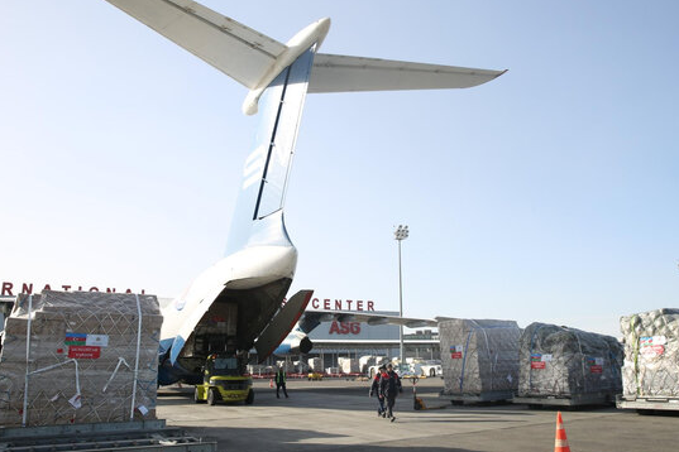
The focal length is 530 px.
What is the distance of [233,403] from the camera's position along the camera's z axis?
1916 cm

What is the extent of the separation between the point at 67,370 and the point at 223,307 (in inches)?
484

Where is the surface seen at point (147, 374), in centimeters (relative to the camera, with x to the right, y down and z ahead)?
(-332, 258, 929)

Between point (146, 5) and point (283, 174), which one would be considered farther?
point (283, 174)

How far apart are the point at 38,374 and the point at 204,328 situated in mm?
12330

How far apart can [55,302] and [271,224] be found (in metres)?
7.53

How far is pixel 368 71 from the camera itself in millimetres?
17071

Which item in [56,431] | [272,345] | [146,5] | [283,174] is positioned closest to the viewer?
[56,431]

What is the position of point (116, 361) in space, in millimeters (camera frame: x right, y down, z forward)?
(-3765, 2308, 9113)

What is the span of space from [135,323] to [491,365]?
1295 centimetres

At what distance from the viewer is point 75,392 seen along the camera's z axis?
8.71 meters

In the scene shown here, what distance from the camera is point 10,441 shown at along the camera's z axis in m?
7.43

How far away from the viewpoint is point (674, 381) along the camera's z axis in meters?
13.2

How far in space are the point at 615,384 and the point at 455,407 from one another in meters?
5.54

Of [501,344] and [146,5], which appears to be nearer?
[146,5]

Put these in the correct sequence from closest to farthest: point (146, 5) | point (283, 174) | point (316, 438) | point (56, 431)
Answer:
point (56, 431)
point (316, 438)
point (146, 5)
point (283, 174)

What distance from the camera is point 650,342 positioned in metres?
13.9

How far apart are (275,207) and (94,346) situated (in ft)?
26.0

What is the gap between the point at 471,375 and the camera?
18.0m

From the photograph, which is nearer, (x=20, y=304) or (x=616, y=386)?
(x=20, y=304)

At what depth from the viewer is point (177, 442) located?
23.9ft

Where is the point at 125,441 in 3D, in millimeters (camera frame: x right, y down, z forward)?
(-2870, 2905, 7224)

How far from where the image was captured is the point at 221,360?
19.1 meters
